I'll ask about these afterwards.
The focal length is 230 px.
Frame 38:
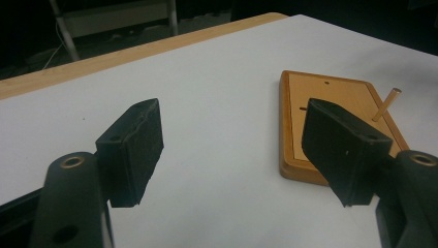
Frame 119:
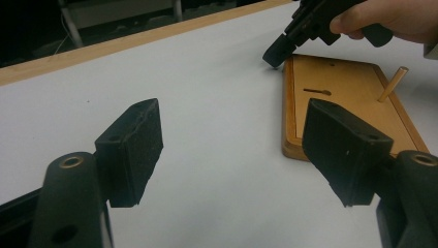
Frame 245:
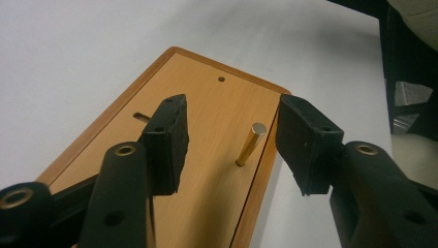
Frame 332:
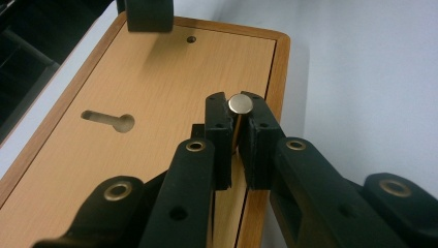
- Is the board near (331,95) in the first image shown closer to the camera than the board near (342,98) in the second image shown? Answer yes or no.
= No.
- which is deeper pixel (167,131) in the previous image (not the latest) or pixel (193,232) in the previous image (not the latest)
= pixel (193,232) in the previous image (not the latest)
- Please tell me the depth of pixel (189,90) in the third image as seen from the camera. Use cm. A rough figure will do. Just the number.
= 18
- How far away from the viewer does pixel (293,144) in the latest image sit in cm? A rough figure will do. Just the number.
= 8
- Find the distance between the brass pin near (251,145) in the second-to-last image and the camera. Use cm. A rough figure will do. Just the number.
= 12
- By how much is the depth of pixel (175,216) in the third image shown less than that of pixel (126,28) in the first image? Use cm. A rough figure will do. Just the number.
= 166
